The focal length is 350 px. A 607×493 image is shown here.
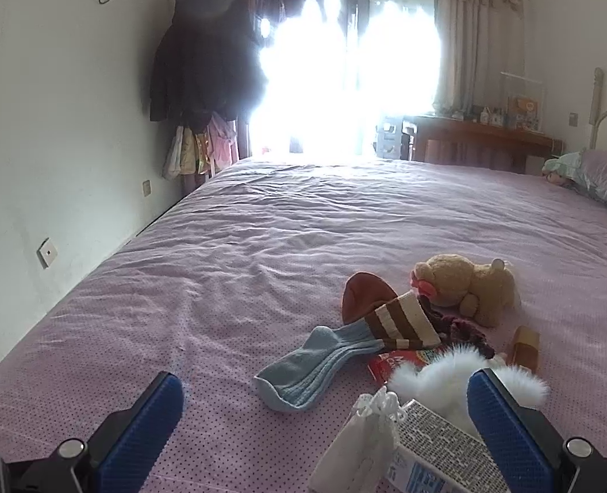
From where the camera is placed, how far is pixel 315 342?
1.108ft

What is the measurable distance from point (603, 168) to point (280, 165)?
136.3cm

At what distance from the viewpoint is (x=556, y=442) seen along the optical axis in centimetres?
6.0

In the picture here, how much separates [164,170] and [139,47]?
33.23 inches

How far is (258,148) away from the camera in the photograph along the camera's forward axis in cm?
279.5

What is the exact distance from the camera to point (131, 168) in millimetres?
1823

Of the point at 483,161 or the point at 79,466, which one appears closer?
the point at 79,466

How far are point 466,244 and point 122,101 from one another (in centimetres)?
180.2

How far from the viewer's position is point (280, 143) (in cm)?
284.7

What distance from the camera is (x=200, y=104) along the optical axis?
1.936 metres

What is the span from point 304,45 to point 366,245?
2.582 m

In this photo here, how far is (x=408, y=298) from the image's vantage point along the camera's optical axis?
33.0cm

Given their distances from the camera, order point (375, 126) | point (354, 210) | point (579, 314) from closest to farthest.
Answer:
1. point (579, 314)
2. point (354, 210)
3. point (375, 126)

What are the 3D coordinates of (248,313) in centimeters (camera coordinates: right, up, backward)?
(-6.3, -7.6, -39.6)

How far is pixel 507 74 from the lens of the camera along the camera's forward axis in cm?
213.5

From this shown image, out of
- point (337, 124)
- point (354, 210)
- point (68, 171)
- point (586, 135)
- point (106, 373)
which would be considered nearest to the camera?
point (106, 373)

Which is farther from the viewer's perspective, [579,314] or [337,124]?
[337,124]

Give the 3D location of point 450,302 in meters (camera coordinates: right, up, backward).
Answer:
(0.171, -0.064, -0.385)

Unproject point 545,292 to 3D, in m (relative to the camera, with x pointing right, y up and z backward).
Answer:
(0.366, -0.064, -0.444)

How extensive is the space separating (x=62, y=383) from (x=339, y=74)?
269.4 cm

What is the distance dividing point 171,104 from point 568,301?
6.877 feet

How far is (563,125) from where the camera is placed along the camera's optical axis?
1.818 meters

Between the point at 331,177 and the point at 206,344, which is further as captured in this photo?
the point at 331,177
